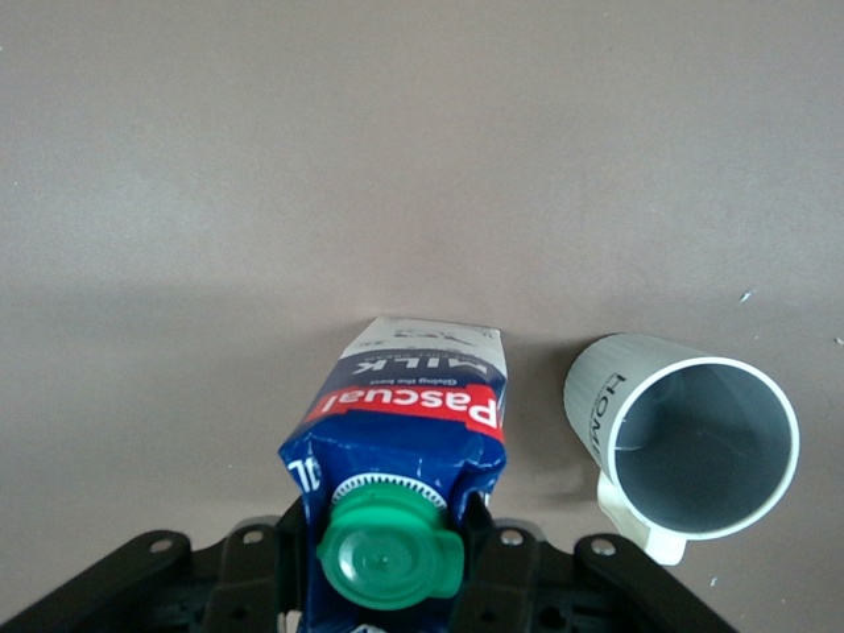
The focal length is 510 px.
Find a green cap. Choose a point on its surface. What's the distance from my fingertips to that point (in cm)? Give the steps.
Where the fingertips would meet: pixel (394, 515), depth ≈ 16.4 cm
Green cap: pixel (389, 559), depth ≈ 12.4 cm
Forward = object depth − fingertip depth = 12.4 − 16.4 = -4.0 cm
Right of the fingertips ≈ 0.1 cm
Down from the fingertips ≈ -0.4 cm
Distance = √(forward² + right² + down²) = √((-4.0)² + 0.1² + (-0.4)²) = 4.0 cm
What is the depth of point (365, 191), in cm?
30.4
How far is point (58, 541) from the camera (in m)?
0.337
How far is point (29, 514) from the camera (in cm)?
33.6
